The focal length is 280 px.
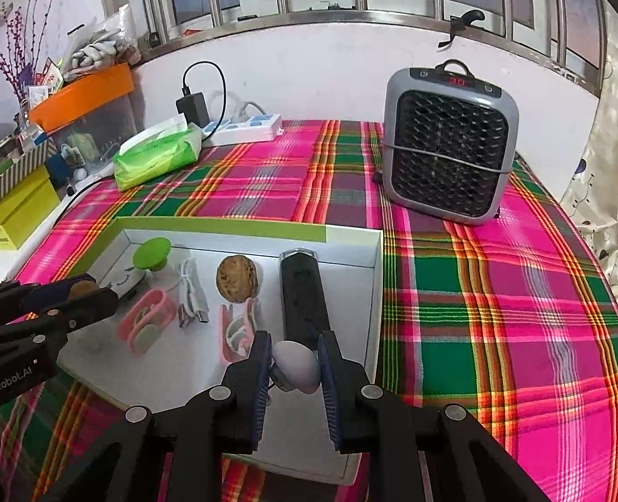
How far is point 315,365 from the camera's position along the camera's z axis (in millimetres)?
104

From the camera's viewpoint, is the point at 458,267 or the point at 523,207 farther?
the point at 523,207

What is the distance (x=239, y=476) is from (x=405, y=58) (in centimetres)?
57.0

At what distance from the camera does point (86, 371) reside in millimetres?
139

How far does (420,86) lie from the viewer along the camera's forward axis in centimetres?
17.3

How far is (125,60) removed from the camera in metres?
0.399

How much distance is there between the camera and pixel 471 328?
156 millimetres

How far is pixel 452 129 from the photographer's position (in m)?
0.182

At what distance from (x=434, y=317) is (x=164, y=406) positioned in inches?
7.04

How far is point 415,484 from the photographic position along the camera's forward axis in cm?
4.0

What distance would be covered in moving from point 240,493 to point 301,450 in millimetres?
41

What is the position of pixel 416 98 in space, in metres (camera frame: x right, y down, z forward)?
(0.085, -0.119, 0.181)

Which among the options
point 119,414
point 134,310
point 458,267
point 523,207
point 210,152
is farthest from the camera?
point 210,152

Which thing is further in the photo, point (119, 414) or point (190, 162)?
point (190, 162)

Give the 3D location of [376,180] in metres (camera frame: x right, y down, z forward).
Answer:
(0.074, -0.078, 0.293)

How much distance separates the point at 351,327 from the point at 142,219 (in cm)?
19.6

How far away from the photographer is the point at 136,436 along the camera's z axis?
49 mm

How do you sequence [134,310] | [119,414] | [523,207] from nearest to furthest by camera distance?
1. [119,414]
2. [134,310]
3. [523,207]

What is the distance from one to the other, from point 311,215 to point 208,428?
21.0 cm

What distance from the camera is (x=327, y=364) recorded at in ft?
0.310

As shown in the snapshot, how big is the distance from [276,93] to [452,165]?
1.330 feet

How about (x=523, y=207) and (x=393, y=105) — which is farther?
(x=523, y=207)

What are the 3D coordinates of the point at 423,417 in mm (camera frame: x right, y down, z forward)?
(36, 49, 67)
